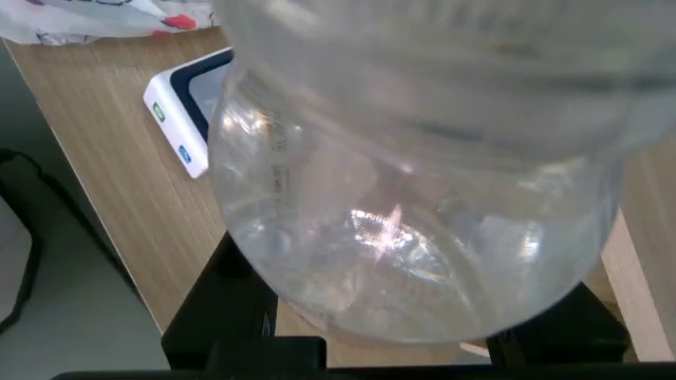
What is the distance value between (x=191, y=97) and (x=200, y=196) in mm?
105

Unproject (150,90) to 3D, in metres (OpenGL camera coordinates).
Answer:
(-0.174, 0.091, -0.318)

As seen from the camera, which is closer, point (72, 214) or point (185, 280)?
point (185, 280)

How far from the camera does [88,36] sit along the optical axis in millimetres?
317

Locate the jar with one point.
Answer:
[423,190]

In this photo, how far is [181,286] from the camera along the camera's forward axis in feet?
1.127

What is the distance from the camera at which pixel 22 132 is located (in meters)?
0.838

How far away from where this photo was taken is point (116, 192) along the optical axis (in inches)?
12.76

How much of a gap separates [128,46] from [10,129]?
2.479ft

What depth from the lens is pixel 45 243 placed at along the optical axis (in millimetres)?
850

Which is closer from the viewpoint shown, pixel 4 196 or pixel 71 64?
pixel 71 64

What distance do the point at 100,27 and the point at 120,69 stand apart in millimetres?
44

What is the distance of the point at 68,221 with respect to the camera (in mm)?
872

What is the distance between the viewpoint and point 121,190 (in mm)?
327

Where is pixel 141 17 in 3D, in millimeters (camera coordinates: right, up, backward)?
(-180, 156, -312)

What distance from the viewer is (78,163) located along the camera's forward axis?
0.311 m

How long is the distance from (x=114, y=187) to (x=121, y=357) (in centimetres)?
83.0
